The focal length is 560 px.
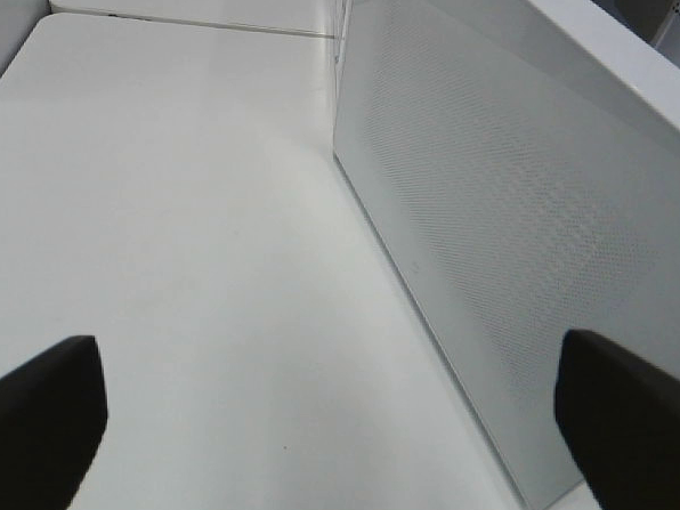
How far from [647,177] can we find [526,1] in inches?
3.92

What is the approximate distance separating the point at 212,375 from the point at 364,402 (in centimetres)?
10.6

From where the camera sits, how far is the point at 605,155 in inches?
9.17

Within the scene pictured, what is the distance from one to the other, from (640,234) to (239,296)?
0.954 ft

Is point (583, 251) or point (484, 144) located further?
point (484, 144)

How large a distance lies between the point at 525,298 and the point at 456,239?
0.225 ft

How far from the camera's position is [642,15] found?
1.502 feet

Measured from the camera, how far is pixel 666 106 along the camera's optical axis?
206 millimetres

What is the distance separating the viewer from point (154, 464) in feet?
1.151

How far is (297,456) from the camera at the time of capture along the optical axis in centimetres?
36.2

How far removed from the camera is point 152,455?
35.4 cm

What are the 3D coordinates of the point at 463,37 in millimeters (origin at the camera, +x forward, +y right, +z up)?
(307, 68, 120)

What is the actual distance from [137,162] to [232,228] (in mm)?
122

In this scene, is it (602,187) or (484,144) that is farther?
(484,144)

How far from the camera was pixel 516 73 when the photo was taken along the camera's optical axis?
273 millimetres

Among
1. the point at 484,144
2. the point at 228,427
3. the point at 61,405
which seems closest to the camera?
the point at 61,405

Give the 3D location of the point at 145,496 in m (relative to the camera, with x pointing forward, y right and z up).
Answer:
(0.338, -0.114, -0.141)

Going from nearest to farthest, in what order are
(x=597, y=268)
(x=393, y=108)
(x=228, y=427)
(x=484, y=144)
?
1. (x=597, y=268)
2. (x=484, y=144)
3. (x=228, y=427)
4. (x=393, y=108)

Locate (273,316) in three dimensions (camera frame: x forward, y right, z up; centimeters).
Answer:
(42.7, -5.0, -4.6)

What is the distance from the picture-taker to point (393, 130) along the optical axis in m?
0.415

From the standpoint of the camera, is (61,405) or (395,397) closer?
(61,405)

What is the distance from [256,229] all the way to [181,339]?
4.65 inches

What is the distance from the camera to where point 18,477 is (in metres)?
0.091
